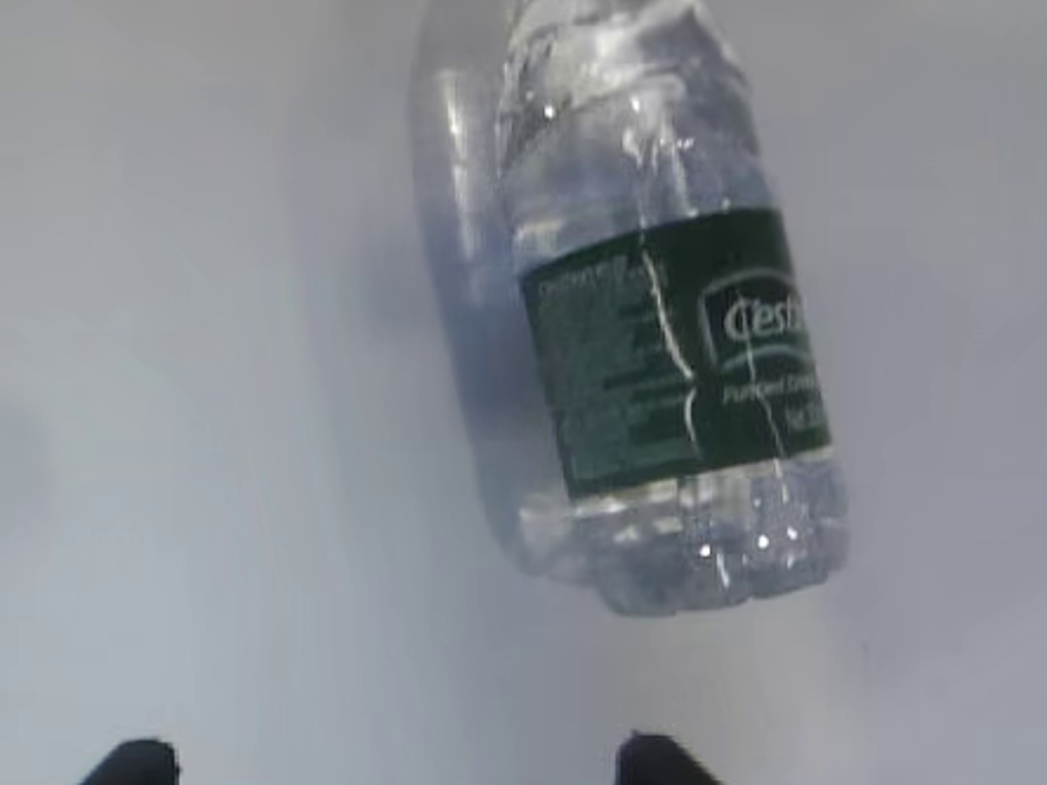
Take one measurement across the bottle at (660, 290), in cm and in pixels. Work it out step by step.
Actual span ≈ 5.6 cm
Edges: (530, 319), (790, 262)
Span in the image = √((790 − 530)² + (319 − 262)²) = 266 px
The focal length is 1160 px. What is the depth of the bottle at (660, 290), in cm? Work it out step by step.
Depth = focal length × actual span / span in the image = 1160 × 5.6 / 266 = 24.4 cm
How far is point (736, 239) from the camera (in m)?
0.241
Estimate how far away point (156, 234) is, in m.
0.290
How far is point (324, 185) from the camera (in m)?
0.294
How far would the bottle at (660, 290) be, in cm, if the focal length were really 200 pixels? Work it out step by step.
Depth = focal length × actual span / span in the image = 200 × 5.6 / 266 = 4.2 cm
